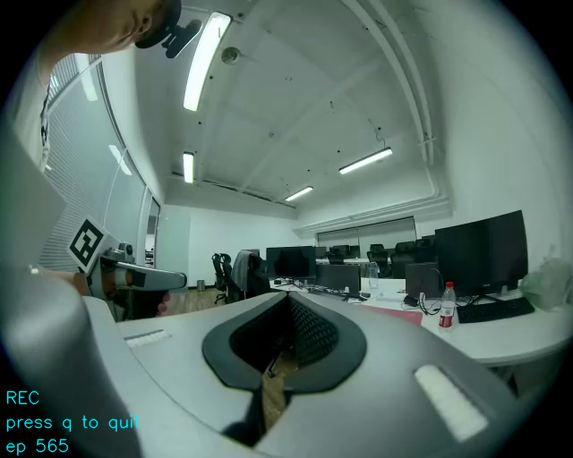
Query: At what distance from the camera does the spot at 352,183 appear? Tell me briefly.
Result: The spot at 352,183 sits 4.05 m from the camera.
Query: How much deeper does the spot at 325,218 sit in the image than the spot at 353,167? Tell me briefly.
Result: The depth of the spot at 325,218 exceeds that of the spot at 353,167 by 2.32 m.
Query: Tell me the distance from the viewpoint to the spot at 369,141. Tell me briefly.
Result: The camera sees the spot at 369,141 at a depth of 2.51 m.
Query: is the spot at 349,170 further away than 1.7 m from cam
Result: Yes
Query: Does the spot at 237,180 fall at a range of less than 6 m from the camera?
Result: Yes
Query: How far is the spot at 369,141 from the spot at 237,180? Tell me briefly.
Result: Taking depth into account, the spot at 369,141 and the spot at 237,180 are 4.08 m apart.
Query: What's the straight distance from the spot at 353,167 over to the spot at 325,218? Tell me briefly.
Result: The spot at 325,218 lies at a distance from the spot at 353,167 of about 2.53 m.
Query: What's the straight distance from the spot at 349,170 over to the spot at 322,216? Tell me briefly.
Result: The estimated distance from the spot at 322,216 to the spot at 349,170 is 2.47 m.
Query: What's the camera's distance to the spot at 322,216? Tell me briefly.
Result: From where the picture was taken, the spot at 322,216 is about 5.04 m away.
